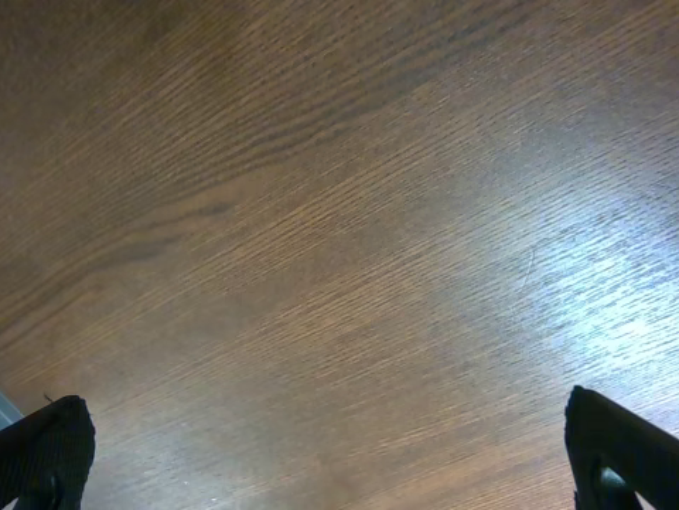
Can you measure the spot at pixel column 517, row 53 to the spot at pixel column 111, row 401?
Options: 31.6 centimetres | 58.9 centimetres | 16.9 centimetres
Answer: 31.6 centimetres
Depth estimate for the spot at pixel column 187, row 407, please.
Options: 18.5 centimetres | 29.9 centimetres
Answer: 29.9 centimetres
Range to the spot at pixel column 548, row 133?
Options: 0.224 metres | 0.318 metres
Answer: 0.224 metres
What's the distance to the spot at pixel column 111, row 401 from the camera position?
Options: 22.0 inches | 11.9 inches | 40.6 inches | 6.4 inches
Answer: 11.9 inches
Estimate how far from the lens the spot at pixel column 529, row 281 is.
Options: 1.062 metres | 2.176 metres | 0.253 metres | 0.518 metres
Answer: 0.253 metres
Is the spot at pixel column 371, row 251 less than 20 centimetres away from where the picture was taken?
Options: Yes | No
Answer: No
